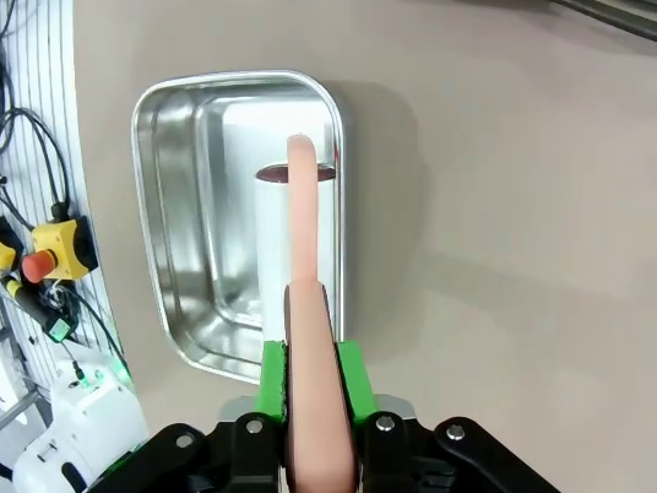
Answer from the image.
Judging by depth only, is the roller handle at (x=300, y=239) nearer to the viewer than the pan at (x=175, y=201)? (yes/no) Yes
the depth at pixel (x=357, y=30), in mm? Reply in plain English. Seen from the camera, pixel (x=357, y=30) lies at a depth of 230 mm.
Say the depth of pixel (x=618, y=115). Answer in mm. Reply in plain English. From where the picture was taken, pixel (x=618, y=115) is about 196 mm away.
How far is pixel (x=389, y=405) from where the picture was taken, in mm? Reply in plain English. As far as I can tell, pixel (x=389, y=405) is 127 mm from the camera.
From where this photo was taken, how far away is pixel (x=595, y=350), in mm? Reply in plain English. The range from the camera to pixel (x=595, y=350) is 243 mm.
Which sits closer to the camera, pixel (x=28, y=1) or pixel (x=93, y=144), in this frame? Reply in plain English. In the depth comparison of pixel (x=28, y=1) and pixel (x=93, y=144), the closer one is pixel (x=93, y=144).
Give me the range from the camera to pixel (x=86, y=1). Answer in mm. Reply in plain English. The distance from the camera to pixel (x=86, y=1) is 279 mm.
Please give distance of the roller handle at (x=300, y=239) from the pan at (x=175, y=201). Answer in mm. Reply in plain English. The estimated distance from the pan at (x=175, y=201) to the roller handle at (x=300, y=239) is 127 mm.
